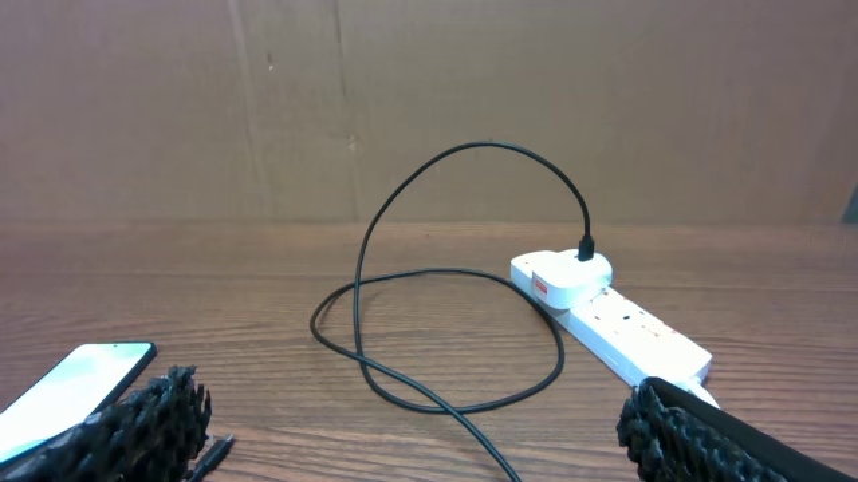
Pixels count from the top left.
range to the smartphone from gripper tips ... 0.39 m
